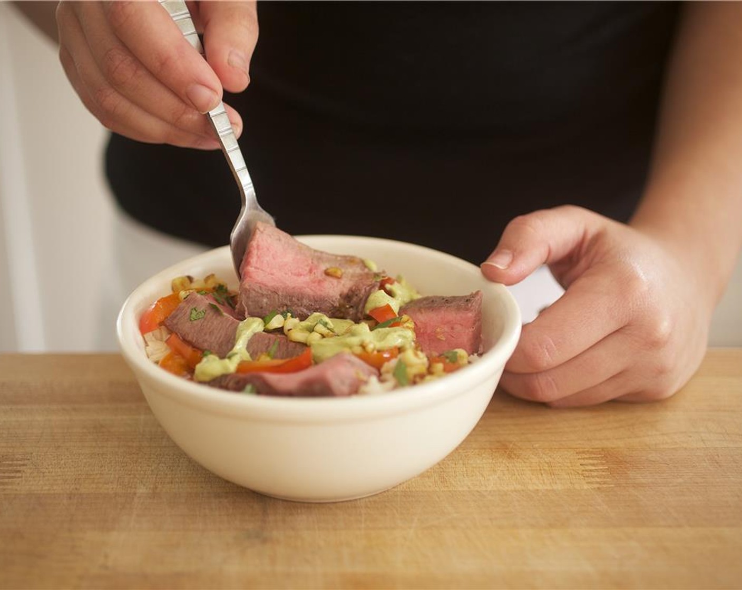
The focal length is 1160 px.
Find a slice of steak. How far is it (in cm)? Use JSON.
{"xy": [305, 379], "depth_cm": 45.8}
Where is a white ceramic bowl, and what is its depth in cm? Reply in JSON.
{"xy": [327, 425], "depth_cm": 45.2}
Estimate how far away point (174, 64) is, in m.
0.52
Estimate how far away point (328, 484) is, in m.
0.48
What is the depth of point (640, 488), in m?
0.52
